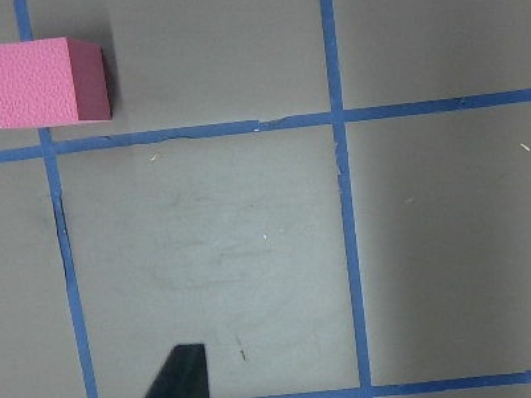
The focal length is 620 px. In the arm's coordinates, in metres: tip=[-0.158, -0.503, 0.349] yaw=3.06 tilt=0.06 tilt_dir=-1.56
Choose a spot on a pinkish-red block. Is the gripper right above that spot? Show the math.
Pinkish-red block: at (48, 82)
Where the gripper would land: (375, 186)
Error right in the picture ≈ -0.234 m
Error up in the picture ≈ 0.085 m
Picture right, in the arm's axes = (cos(yaw), sin(yaw)) = (cos(3.06), sin(3.06)) = (-0.997, 0.082)
Picture up, in the arm's axes = (-sin(yaw), cos(yaw)) = (-0.082, -0.997)
Move = error right * picture right + error up * picture up = -0.234 * (-0.997, 0.082) + 0.085 * (-0.082, -0.997) = (0.226, -0.104) m
New position = tip + move = (-0.158, -0.503) + (0.226, -0.104) = (0.068, -0.607) m
Length of the move = sqrt(0.226^2 + (-0.104)^2) = 0.249 m
Lined up (within 0.02 m)? 0.249 >= 0.02, so no
